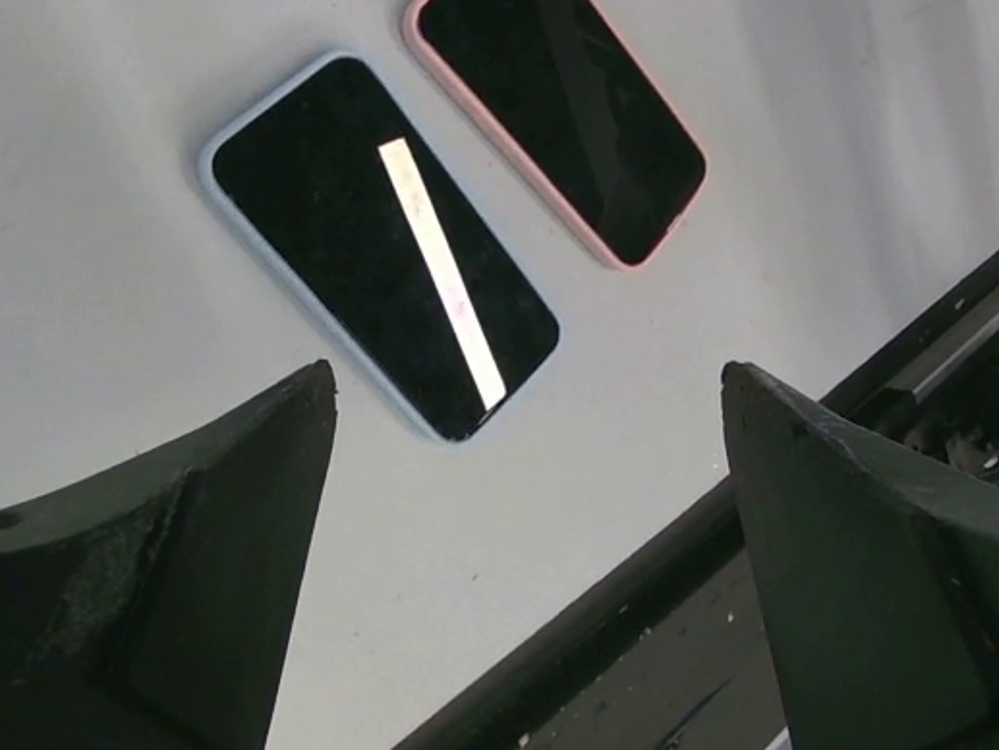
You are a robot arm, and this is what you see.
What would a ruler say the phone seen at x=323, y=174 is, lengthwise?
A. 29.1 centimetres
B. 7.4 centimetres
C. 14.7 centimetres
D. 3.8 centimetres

C. 14.7 centimetres

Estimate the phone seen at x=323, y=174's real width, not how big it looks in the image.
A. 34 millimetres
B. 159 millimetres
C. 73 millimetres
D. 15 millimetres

C. 73 millimetres

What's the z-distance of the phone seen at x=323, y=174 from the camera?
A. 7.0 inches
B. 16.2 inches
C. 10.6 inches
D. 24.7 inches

C. 10.6 inches

